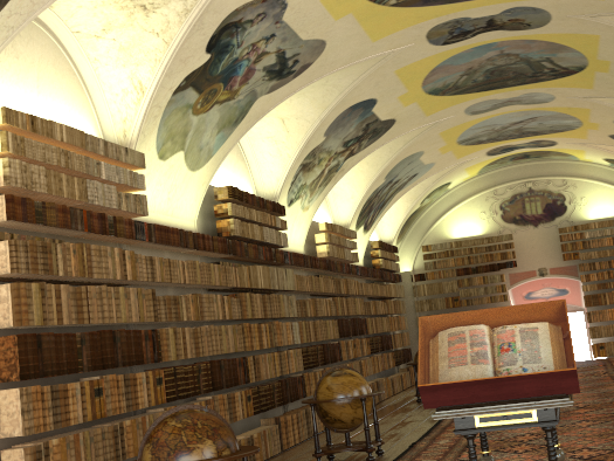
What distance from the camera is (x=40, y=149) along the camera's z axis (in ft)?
39.3

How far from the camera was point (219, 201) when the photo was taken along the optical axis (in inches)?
798

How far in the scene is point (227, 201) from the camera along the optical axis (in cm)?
1934

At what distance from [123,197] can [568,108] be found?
58.2 feet

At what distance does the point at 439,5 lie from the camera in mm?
18261

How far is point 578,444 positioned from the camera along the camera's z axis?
47.7ft

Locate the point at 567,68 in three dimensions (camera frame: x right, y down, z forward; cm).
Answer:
(605, -376, 2383)

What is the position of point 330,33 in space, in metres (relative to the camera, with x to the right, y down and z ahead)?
(0.40, -3.40, 17.73)

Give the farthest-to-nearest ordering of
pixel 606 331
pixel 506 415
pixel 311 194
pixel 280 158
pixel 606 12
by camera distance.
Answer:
pixel 606 331
pixel 311 194
pixel 280 158
pixel 606 12
pixel 506 415

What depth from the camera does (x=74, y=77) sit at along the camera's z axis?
575 inches

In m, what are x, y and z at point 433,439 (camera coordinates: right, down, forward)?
(2.09, 3.44, 17.33)

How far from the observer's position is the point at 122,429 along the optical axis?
1312cm

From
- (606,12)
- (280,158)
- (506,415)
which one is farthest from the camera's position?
(280,158)

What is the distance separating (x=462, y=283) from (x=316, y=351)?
15870mm

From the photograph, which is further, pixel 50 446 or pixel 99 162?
pixel 99 162

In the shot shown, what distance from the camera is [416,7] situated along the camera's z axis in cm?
1810

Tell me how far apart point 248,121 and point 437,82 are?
6.62 m

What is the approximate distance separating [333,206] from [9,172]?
64.3 ft

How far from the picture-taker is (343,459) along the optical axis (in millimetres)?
16375

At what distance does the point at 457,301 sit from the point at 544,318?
3016 cm

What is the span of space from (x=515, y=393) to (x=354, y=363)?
19360 millimetres

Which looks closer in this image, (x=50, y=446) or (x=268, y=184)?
(x=50, y=446)

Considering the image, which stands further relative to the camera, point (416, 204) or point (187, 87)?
point (416, 204)
